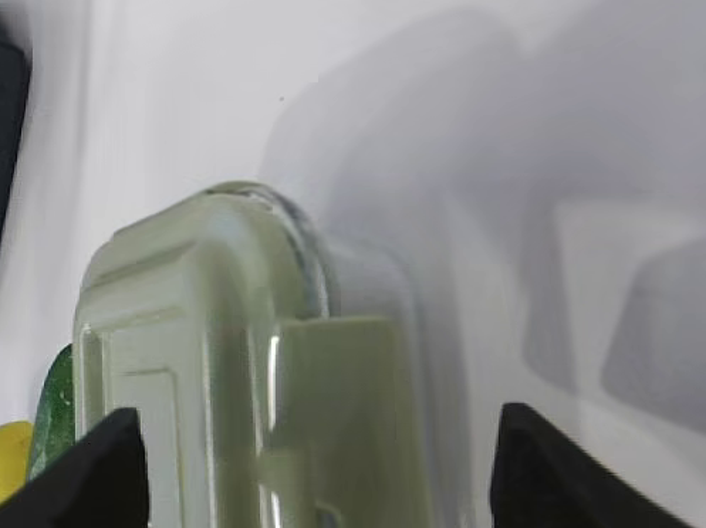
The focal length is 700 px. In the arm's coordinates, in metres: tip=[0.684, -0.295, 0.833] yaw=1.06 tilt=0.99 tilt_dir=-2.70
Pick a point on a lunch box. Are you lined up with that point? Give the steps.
Lunch box: pixel (249, 462)
Going straight down, the gripper lands at: (504, 430)
Error right in the picture ≈ -0.025 m
Error up in the picture ≈ -0.005 m
Picture right, in the arm's axes = (cos(yaw), sin(yaw)) = (cos(1.06), sin(1.06)) = (0.489, 0.872)
Picture up, in the arm's axes = (-sin(yaw), cos(yaw)) = (-0.872, 0.489)
Move = error right · picture right + error up · picture up = -0.025 · (0.489, 0.872) + (-0.005) · (-0.872, 0.489) = (-0.008, -0.024) m
Goal = tip + move = (0.684, -0.295) + (-0.008, -0.024) = (0.676, -0.319) m
Length of the move = √((-0.008)² + (-0.024)²) = 0.025 m
Lined up (within 0.02 m)? 0.025 ≥ 0.02, so no
